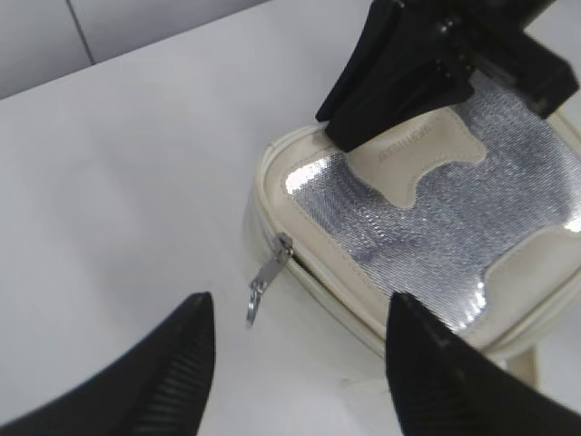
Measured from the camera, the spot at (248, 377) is 12.2 inches away.
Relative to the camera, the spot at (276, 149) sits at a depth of 9.1 inches.
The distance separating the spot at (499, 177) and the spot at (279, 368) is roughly 7.5 inches.
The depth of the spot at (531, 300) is 8.3 inches.
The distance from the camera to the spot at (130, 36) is 18.6 inches.
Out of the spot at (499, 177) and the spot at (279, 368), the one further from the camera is the spot at (279, 368).
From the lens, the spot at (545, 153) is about 9.9 inches away.
